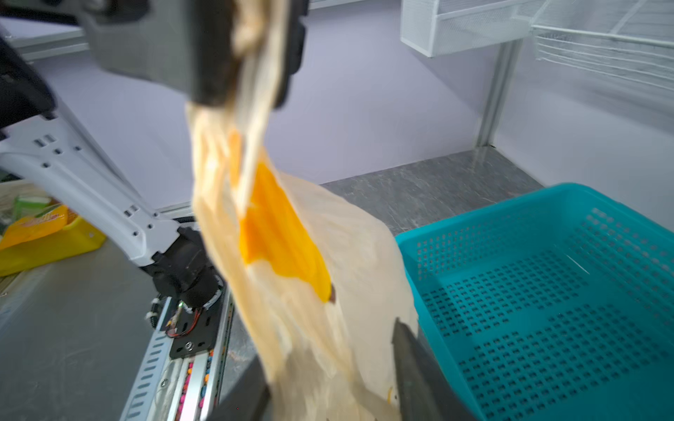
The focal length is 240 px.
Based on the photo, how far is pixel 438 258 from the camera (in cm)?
39.3

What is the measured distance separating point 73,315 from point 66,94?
1.395ft

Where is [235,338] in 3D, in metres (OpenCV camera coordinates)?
(-0.177, 0.215, 0.398)

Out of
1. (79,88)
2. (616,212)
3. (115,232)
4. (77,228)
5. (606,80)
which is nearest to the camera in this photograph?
(115,232)

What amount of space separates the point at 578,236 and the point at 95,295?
3.031 feet

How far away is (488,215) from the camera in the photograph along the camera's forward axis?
1.239 feet

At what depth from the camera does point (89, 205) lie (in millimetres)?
286

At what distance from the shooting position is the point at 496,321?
1.173ft

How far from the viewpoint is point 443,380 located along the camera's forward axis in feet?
0.21

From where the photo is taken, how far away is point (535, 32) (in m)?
0.36

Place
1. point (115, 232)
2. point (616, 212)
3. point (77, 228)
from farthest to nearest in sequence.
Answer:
point (77, 228) → point (616, 212) → point (115, 232)

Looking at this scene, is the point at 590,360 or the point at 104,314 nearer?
the point at 590,360

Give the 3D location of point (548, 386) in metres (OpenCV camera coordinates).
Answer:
(0.260, 0.217, 0.296)

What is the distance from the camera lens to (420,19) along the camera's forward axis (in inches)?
16.91

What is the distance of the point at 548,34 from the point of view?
349 mm

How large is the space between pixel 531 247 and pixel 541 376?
8.07 inches

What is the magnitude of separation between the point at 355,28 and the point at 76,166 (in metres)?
0.52

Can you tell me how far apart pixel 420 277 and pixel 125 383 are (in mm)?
493

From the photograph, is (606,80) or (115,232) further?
(606,80)

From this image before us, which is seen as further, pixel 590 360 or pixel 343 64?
pixel 343 64

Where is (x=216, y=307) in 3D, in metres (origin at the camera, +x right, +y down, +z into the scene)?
(-0.229, 0.181, 0.433)

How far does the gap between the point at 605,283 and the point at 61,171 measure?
0.75 metres

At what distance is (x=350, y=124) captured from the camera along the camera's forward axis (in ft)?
2.04
